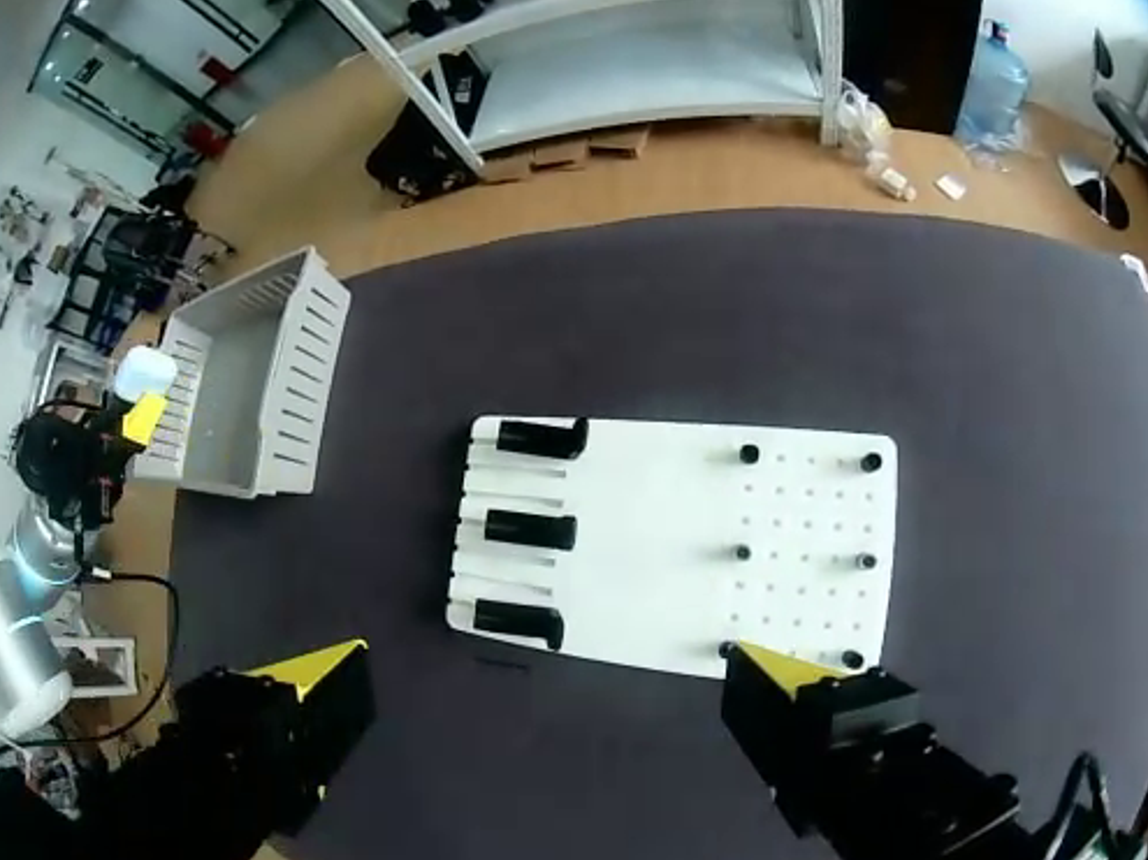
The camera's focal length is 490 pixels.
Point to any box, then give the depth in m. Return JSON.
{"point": [270, 383], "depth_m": 0.36}
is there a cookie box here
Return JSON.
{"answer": false}
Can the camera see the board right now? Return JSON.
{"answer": true}
